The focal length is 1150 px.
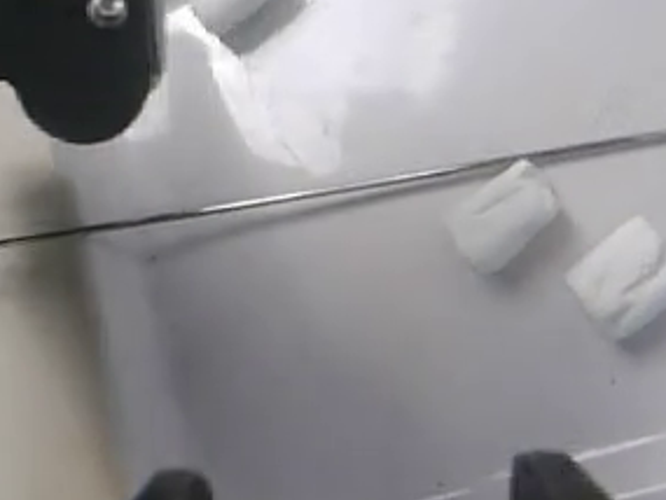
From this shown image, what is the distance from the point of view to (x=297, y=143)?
338 millimetres

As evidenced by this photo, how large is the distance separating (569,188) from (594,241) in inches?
0.64

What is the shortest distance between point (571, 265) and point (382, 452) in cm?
7.3

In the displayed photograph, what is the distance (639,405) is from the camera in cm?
29.8

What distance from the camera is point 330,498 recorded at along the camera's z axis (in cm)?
32.1

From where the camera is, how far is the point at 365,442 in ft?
1.05

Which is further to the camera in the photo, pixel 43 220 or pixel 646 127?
pixel 43 220

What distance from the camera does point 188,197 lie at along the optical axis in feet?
1.14

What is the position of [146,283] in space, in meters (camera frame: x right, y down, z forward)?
(-0.056, 0.010, 0.347)

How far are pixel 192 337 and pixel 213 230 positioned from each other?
0.03 meters

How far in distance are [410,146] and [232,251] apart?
0.06 m

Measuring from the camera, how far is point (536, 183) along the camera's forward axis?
311 millimetres

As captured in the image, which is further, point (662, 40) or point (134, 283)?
point (134, 283)

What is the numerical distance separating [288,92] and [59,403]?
117 millimetres

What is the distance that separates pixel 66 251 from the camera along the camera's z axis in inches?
14.09

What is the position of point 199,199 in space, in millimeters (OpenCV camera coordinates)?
(-40, -15, 345)

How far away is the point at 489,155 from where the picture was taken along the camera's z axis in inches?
12.58

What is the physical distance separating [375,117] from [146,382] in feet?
0.34

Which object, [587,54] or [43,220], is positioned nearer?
[587,54]

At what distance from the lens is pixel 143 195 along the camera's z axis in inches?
13.82

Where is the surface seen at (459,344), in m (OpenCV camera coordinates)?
(0.035, 0.026, 0.315)
